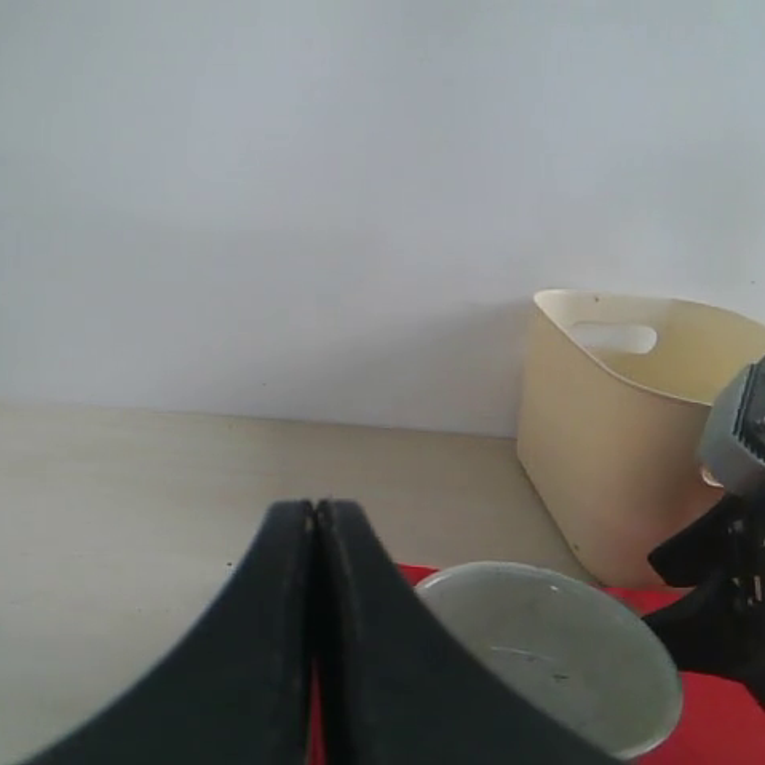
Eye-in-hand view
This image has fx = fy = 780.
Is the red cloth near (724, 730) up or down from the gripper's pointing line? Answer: It's down in the gripper's frame.
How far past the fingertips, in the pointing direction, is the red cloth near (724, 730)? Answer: The red cloth near (724, 730) is 0.204m ahead.
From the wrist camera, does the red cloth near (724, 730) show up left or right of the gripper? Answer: From what I can see, right.
